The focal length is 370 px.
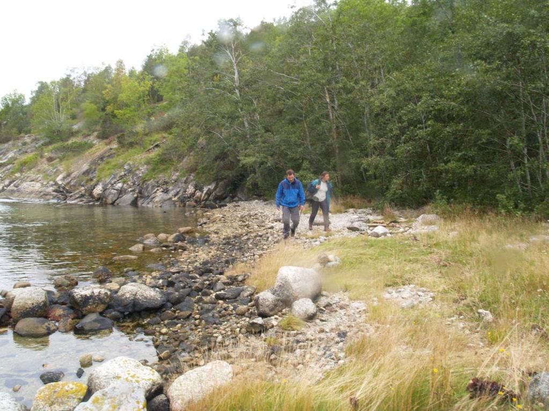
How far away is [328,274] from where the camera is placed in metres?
8.88

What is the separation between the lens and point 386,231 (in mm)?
12664

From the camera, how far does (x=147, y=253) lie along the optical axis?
14789mm

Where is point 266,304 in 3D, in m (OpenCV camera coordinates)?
(-0.16, 2.00, 7.52)

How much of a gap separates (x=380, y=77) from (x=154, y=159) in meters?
30.8

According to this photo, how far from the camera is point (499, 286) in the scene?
6492mm

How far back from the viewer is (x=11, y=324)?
801cm

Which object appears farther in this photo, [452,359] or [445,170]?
[445,170]

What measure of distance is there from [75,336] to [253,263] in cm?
544

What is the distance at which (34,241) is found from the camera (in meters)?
17.5

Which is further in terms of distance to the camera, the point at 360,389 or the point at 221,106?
the point at 221,106

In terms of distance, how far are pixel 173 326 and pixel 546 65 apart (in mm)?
13888

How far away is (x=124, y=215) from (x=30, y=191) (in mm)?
31936

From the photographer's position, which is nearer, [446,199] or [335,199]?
[446,199]

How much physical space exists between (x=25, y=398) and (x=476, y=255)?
894 cm

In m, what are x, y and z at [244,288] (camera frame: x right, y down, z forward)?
(-0.76, 2.07, 9.33)

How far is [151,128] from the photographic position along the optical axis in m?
54.6

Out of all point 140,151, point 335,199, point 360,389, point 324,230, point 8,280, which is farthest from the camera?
point 140,151

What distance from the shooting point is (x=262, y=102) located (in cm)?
2859

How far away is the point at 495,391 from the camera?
3.41 m

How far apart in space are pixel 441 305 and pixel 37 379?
670cm

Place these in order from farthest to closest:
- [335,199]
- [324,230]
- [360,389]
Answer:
1. [335,199]
2. [324,230]
3. [360,389]

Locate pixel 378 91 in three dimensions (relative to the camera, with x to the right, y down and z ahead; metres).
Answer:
(5.44, -5.98, 19.47)
